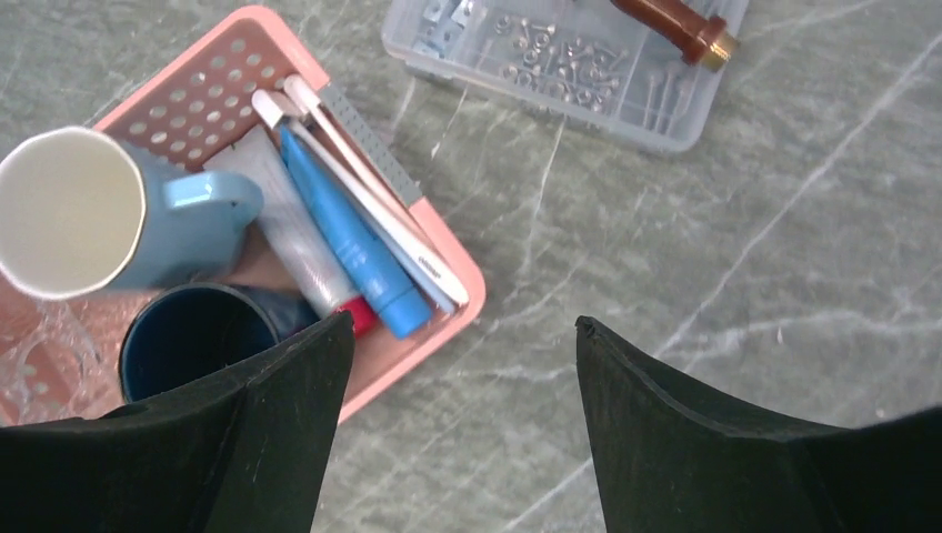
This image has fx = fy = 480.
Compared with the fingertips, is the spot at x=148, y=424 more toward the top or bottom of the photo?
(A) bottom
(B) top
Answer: A
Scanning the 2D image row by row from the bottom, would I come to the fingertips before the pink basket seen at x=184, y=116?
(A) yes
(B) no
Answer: A
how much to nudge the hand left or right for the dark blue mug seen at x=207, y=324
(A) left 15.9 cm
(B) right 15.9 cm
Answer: A
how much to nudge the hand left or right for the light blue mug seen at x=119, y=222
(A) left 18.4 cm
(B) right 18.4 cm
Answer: A
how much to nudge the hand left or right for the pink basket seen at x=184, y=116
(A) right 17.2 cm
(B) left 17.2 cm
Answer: B
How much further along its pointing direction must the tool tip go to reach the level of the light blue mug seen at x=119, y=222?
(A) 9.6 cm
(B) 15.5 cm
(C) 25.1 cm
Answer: A
